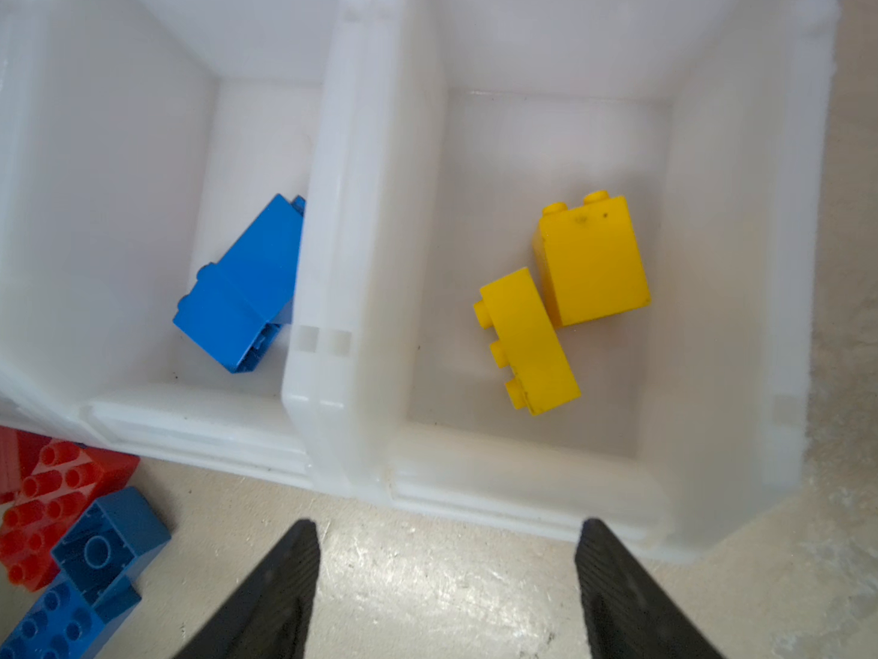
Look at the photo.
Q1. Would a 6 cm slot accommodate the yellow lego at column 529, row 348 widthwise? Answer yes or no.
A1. Yes

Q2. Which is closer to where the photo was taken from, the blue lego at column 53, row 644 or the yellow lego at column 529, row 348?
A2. yellow lego

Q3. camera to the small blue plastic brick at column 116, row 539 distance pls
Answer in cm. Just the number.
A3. 18.4

